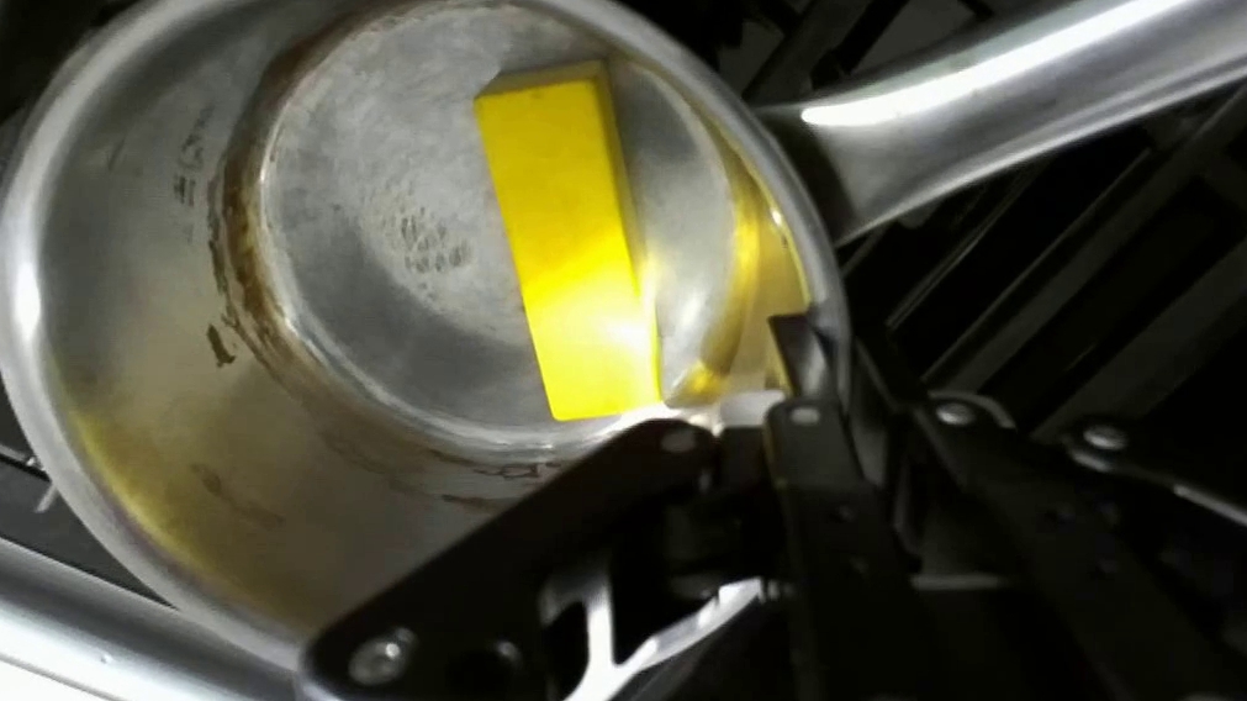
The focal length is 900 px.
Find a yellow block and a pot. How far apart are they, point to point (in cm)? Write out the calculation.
Yellow block: pixel (543, 110), depth: about 19.4 cm
Pot: pixel (269, 357), depth: about 22.2 cm
Gap in the image plane: about 9.0 cm
Depth gap = 22.2 - 19.4 = 2.8 cm
Distance = sqrt(gap in the image plane^2 + depth gap^2) = sqrt(9.0^2 + 2.8^2) = 9.4 cm
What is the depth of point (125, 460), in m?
0.185
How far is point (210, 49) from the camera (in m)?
0.167
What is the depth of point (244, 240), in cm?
21.5
